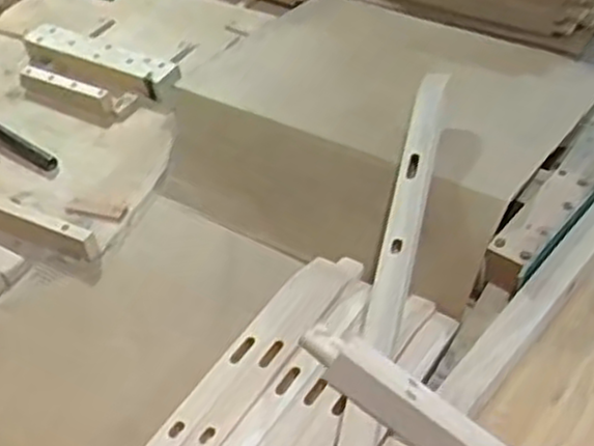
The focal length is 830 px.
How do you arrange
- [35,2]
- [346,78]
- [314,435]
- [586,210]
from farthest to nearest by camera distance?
[35,2] > [346,78] > [586,210] > [314,435]

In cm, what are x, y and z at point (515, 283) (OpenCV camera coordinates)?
(24.3, 6.7, 90.8)

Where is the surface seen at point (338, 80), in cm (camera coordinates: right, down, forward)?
(6.7, -22.9, 132.9)

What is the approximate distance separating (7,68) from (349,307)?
0.764 m

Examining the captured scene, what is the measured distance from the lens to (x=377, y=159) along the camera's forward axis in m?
1.067

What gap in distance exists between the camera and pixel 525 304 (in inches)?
35.49

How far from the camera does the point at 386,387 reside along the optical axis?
1.908 ft

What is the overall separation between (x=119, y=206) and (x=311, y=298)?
1.127 ft

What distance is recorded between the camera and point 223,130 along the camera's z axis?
1104 mm

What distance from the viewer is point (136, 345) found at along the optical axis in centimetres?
103.0

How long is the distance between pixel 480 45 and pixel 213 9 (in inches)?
19.34

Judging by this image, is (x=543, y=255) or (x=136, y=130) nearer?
(x=543, y=255)

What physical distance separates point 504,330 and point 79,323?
0.522m

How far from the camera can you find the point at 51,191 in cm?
118.5

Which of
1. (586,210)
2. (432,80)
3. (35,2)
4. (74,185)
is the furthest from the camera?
(35,2)

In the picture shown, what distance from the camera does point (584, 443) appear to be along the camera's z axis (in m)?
0.825

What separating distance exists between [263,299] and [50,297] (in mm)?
270

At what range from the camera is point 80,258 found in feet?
3.570

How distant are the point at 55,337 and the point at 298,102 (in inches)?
20.79

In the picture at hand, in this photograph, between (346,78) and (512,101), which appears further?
(346,78)

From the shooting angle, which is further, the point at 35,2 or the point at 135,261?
the point at 35,2

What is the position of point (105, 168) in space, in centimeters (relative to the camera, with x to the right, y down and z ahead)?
(-28.7, -8.1, 125.2)

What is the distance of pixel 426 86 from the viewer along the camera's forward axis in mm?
1079
